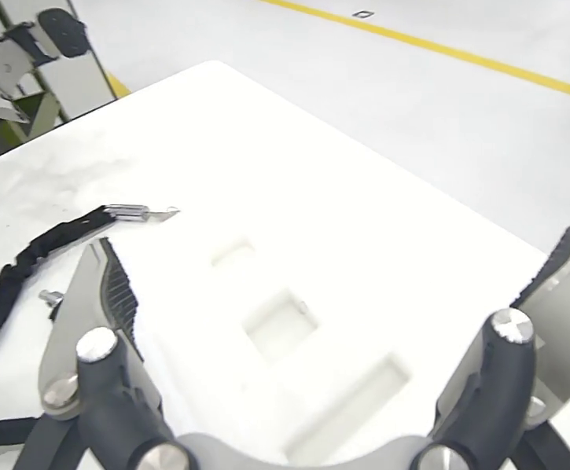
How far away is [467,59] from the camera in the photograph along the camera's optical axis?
176.1 cm

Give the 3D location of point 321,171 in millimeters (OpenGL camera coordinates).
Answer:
(41, 76, -447)

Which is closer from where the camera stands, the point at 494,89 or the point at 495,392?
the point at 495,392

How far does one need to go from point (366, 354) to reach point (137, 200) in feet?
1.12

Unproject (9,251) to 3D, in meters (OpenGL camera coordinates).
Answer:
(-0.325, -0.019, -0.462)

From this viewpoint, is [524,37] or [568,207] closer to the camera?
[568,207]

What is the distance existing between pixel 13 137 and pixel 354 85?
1.38 m

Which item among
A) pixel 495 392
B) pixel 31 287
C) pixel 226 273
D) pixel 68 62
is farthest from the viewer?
pixel 68 62

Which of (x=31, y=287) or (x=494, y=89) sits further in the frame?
(x=494, y=89)

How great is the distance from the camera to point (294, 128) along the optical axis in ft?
1.69

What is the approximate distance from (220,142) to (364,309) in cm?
33.3

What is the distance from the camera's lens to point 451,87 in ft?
5.28

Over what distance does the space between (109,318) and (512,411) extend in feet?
0.30

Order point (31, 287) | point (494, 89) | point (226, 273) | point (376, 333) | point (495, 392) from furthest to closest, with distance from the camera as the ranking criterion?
1. point (494, 89)
2. point (31, 287)
3. point (226, 273)
4. point (376, 333)
5. point (495, 392)

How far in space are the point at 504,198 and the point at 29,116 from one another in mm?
1410

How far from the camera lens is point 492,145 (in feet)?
4.32

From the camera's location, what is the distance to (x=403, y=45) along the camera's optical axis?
1.96 metres

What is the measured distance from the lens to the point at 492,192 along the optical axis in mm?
1169

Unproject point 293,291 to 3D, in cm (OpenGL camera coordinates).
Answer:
(0.5, -4.7, -31.8)

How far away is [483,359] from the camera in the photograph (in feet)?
0.24

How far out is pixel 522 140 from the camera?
1.30 meters

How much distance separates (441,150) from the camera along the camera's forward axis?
1.34 m

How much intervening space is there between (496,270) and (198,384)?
0.860ft
